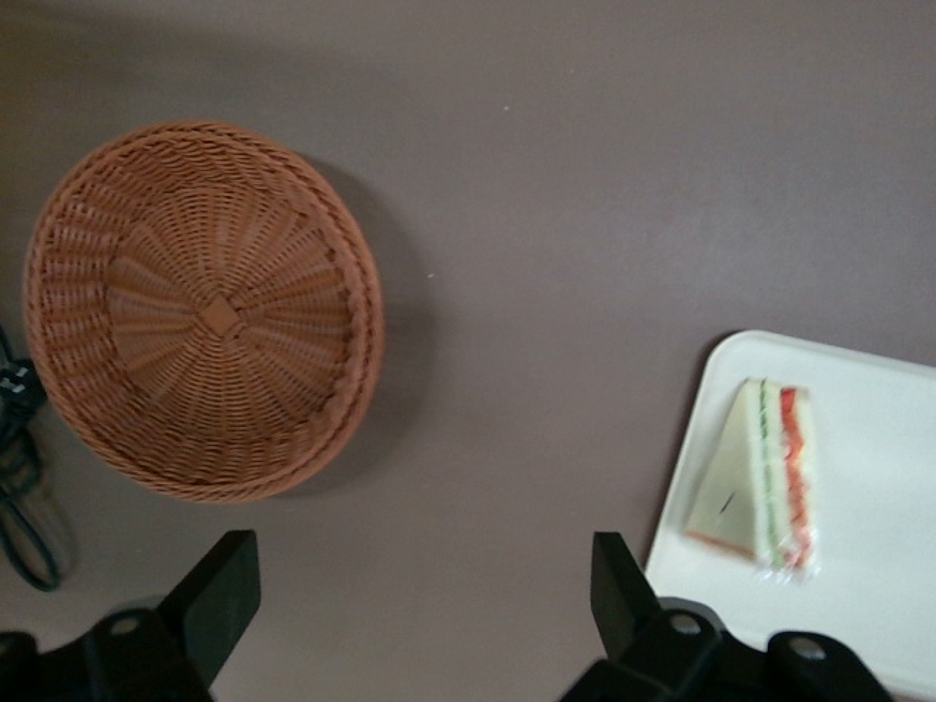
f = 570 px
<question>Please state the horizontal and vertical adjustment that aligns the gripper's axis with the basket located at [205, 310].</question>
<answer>20.4 cm left; 4.1 cm up</answer>
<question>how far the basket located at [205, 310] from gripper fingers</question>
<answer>37.5 cm</answer>
